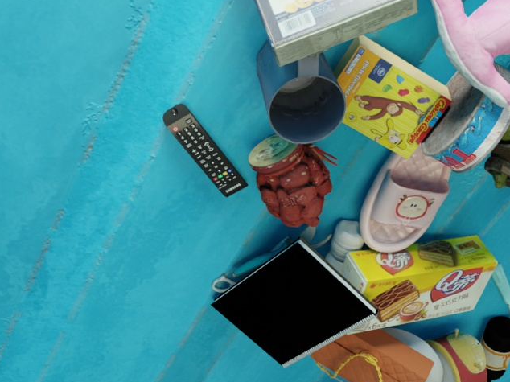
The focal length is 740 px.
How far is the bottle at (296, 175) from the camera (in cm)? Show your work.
Edges: (288, 141), (288, 227)
Actual size ~ 10.6 cm
Size in the image = 227 - 141 = 86 px
Depth = focal length * actual size / size in the image = 740 * 10.6 / 86 = 91.2 cm
